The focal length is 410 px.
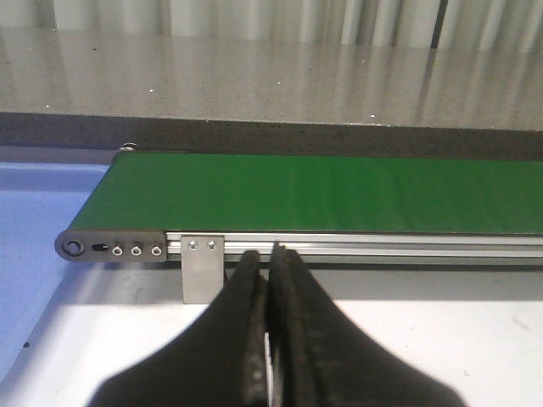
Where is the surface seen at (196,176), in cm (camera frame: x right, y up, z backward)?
(-7.4, 0.8, -40.7)

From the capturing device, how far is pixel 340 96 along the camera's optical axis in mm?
613

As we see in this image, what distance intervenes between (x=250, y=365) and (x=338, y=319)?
21mm

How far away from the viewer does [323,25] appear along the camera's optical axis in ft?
3.589

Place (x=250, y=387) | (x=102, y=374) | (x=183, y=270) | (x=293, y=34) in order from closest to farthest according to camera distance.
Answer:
(x=250, y=387) < (x=102, y=374) < (x=183, y=270) < (x=293, y=34)

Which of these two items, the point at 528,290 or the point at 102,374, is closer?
the point at 102,374

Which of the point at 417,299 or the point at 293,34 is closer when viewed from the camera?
the point at 417,299

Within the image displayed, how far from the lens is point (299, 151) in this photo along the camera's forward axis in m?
0.513

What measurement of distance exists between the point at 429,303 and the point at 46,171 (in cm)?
44.1

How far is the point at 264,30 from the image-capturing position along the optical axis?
1088mm

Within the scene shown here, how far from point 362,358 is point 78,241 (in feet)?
0.974

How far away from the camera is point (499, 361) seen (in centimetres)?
31.3

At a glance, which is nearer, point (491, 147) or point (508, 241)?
point (508, 241)

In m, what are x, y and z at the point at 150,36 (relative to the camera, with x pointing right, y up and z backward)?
(-0.304, 0.372, -1.047)

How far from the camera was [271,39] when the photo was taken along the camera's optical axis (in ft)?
3.614

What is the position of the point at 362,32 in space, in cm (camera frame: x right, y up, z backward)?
(24.0, 40.3, -110.9)

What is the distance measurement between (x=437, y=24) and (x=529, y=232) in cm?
91.7

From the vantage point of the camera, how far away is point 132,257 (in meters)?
0.321

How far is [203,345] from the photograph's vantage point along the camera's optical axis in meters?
0.071

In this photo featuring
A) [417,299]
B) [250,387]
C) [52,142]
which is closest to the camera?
[250,387]

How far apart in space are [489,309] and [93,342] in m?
0.323

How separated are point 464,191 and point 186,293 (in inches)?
10.87

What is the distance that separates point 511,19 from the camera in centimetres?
111.7
